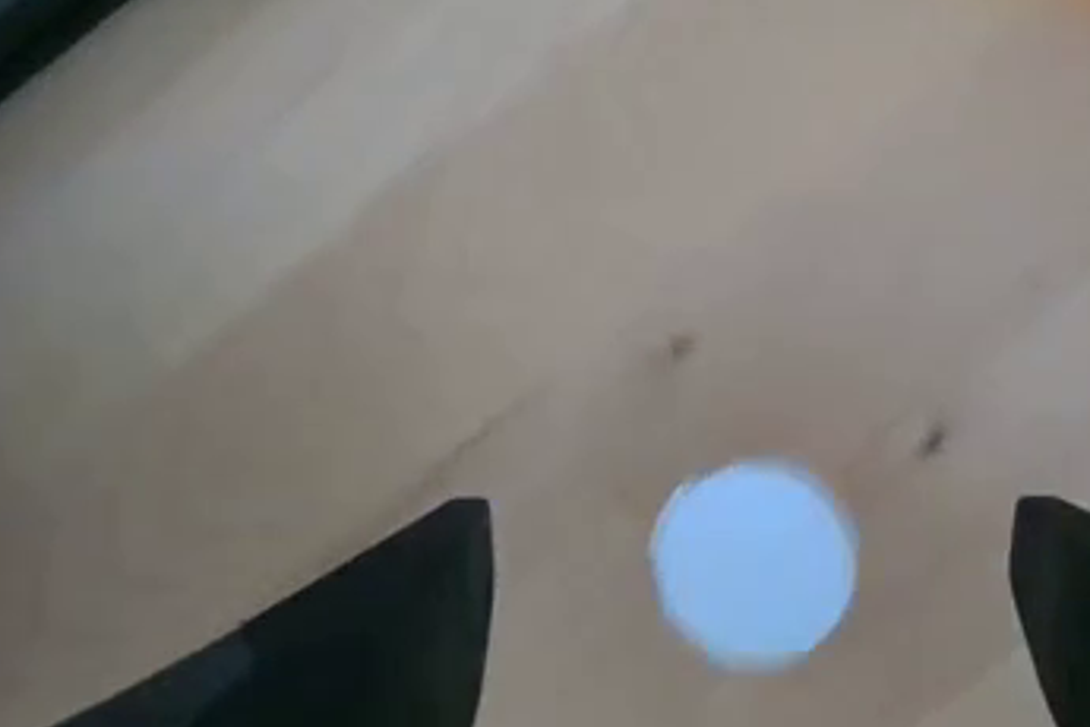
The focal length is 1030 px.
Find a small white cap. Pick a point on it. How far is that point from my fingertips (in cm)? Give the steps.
Where the fingertips would meet: pixel (759, 548), depth ≈ 11.0 cm
Small white cap: pixel (750, 561), depth ≈ 13.3 cm
Ahead = object depth - fingertip depth = 13.3 - 11.0 = 2.3 cm
Right of the fingertips ≈ 0.1 cm
Down from the fingertips ≈ 0.6 cm
Total distance = √(ahead² + right² + down²) = √(2.3² + 0.1² + 0.6²) = 2.4 cm
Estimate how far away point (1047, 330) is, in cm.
19.1
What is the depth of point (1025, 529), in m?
0.105
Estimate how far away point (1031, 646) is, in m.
0.103
